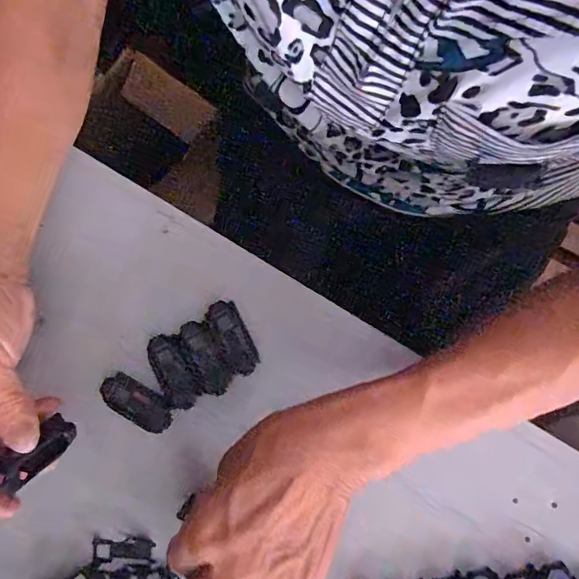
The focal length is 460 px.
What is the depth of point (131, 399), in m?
0.30
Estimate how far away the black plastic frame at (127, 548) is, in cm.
29.8
